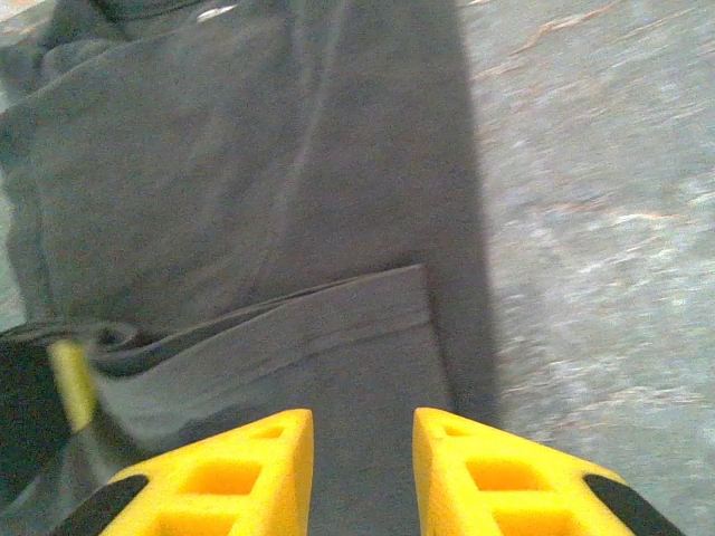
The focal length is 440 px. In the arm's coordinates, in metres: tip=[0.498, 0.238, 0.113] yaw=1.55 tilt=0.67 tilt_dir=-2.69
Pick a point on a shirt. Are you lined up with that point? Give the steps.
Shirt: pixel (202, 190)
Going straight down, the gripper lands at: (436, 379)
Gap right in the image ≈ -0.118 m
Gap up in the image ≈ 0.090 m
Image right, in the arm's axes = (cos(yaw), sin(yaw)) = (cos(1.55), sin(1.55)) = (0.021, 1.000)
Image up, in the arm's axes = (-sin(yaw), cos(yaw)) = (-1.000, 0.021)
Move = gap right · image right + gap up · image up = -0.118 · (0.021, 1.000) + 0.090 · (-1.000, 0.021) = (-0.092, -0.116) m
Goal = tip + move = (0.498, 0.238) + (-0.092, -0.116) = (0.406, 0.122) m
Length of the move = √((-0.092)² + (-0.116)²) = 0.148 m
Lined up (within 0.02 m)? 0.148 ≥ 0.02, so no
